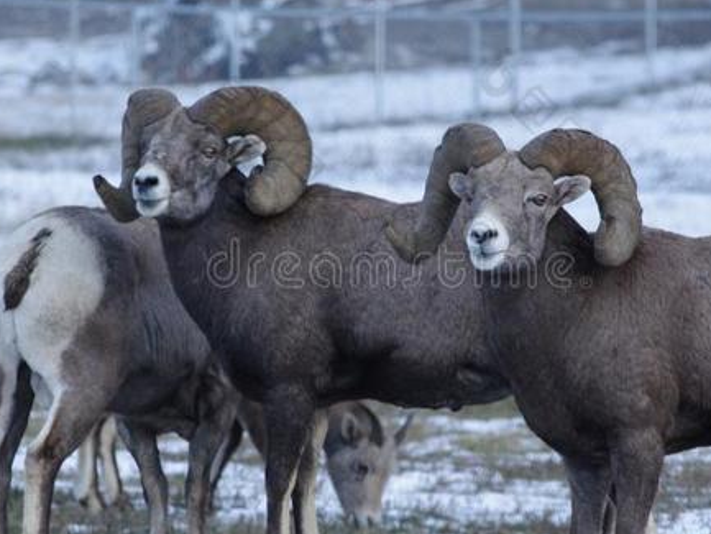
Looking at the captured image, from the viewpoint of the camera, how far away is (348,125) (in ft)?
108

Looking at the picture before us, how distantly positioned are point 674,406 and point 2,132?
24.7 m

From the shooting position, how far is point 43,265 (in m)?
11.5

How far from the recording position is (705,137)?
30.9m

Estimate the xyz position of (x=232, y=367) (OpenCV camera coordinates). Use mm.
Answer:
(-656, 534, 11203)

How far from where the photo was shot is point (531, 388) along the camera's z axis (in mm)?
9894

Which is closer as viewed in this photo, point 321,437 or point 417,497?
point 321,437

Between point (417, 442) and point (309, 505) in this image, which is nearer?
point (309, 505)

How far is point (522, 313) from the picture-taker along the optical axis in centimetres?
987

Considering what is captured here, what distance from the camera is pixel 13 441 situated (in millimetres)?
11564

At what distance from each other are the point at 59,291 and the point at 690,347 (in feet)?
11.7

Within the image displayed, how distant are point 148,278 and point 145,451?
1.12 m

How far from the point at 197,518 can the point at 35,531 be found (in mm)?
1072

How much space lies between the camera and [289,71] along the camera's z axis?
3458cm

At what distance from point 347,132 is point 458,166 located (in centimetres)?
2227

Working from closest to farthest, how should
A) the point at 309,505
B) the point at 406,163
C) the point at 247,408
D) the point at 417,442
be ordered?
the point at 309,505, the point at 247,408, the point at 417,442, the point at 406,163

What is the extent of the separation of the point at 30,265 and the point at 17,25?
26.9m

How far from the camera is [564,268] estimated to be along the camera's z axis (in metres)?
9.94

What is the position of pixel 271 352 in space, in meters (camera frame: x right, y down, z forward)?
(-0.44, 0.45, 11.03)

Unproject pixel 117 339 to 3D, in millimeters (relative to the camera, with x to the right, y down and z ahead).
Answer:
(-1314, 399, 11614)

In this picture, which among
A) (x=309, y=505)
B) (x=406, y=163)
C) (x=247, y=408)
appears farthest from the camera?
(x=406, y=163)

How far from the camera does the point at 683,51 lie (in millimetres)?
35329

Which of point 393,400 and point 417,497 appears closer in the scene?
point 393,400
